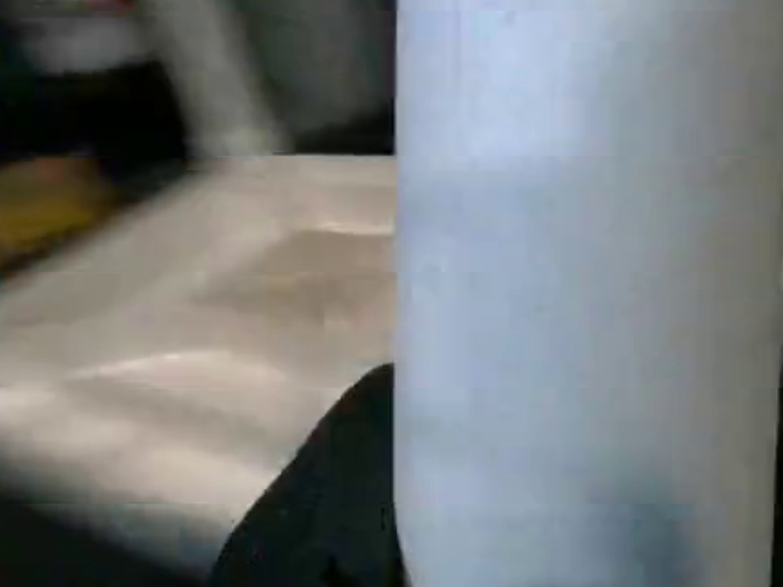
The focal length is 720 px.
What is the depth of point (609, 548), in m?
0.07
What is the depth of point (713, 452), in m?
0.07
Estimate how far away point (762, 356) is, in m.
0.07
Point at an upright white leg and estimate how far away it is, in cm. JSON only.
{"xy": [579, 328], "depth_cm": 6.4}
